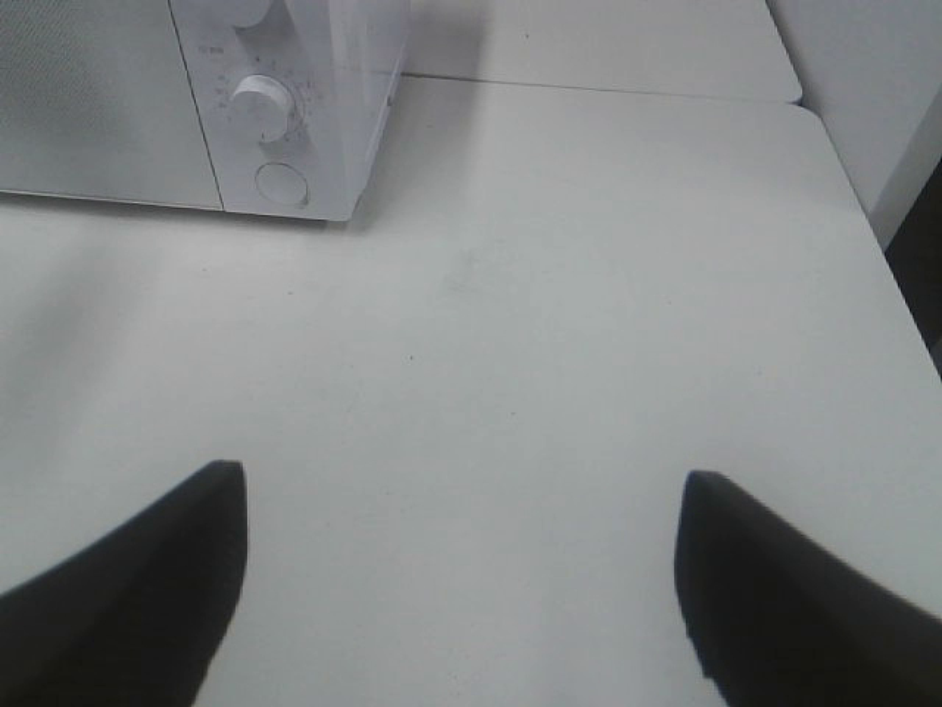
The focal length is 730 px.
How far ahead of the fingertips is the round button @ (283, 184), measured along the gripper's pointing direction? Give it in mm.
Estimated 414 mm.
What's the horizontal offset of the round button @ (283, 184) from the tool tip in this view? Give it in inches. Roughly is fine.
Around 5 in to the left.
